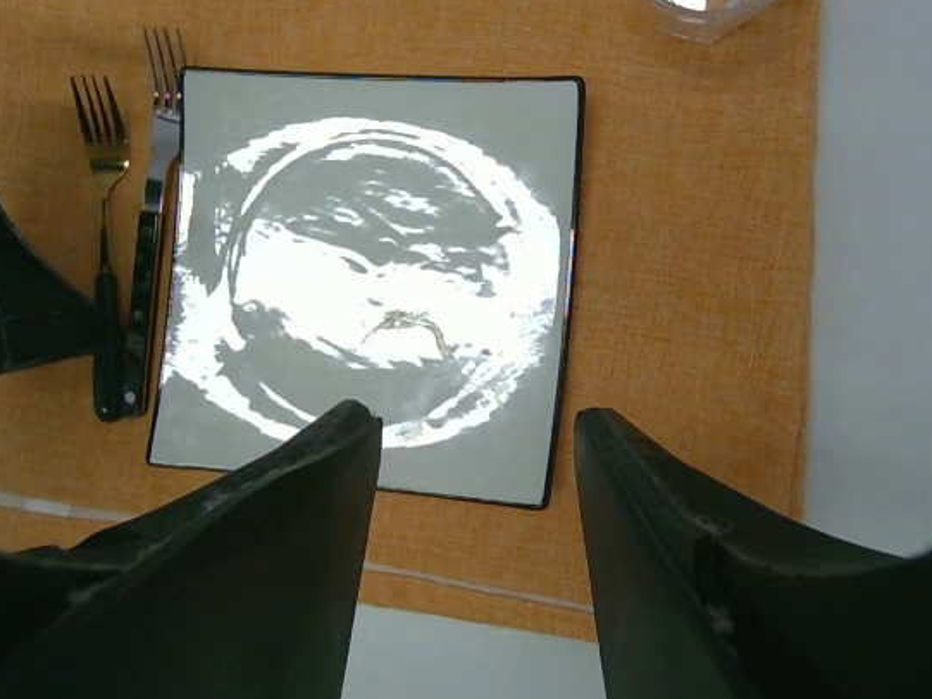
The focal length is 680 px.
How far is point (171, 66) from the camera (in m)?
0.375
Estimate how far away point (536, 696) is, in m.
0.349
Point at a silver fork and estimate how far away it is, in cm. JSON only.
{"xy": [166, 54], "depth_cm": 37.5}
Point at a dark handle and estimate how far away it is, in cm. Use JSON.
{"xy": [142, 296], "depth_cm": 37.2}
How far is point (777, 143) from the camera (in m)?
0.330
